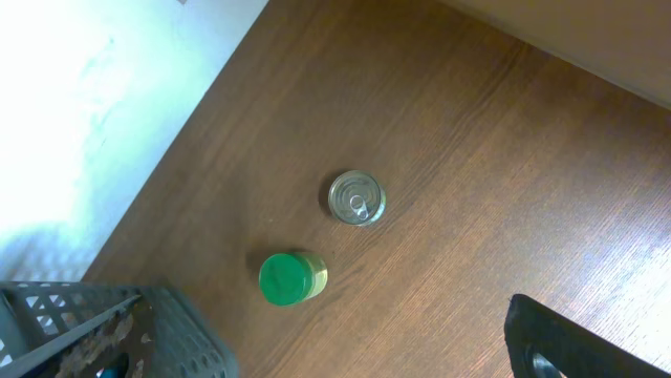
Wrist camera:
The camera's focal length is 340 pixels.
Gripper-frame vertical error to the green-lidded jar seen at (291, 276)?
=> Down: 8.1 inches.
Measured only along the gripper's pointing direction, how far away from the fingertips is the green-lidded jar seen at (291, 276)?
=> 10.5 inches.
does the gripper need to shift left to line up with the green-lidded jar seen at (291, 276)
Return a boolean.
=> True
